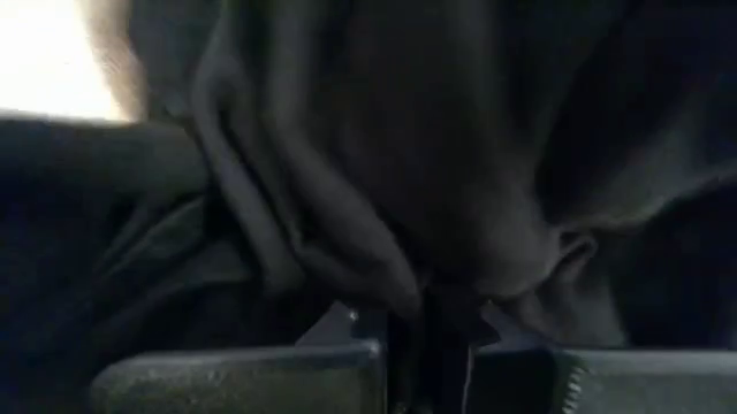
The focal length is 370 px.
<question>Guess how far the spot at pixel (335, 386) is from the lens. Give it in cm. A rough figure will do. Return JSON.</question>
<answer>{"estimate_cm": 4}</answer>
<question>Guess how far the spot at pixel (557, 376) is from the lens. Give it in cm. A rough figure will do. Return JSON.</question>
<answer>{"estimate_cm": 4}</answer>
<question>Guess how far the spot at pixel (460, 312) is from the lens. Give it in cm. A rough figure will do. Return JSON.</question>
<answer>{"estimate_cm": 7}</answer>
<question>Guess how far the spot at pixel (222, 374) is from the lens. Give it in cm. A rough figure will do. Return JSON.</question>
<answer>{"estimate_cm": 4}</answer>
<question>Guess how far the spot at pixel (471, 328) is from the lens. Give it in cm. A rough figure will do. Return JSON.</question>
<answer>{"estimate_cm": 7}</answer>
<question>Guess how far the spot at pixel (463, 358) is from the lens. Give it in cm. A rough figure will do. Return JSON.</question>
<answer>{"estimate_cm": 6}</answer>
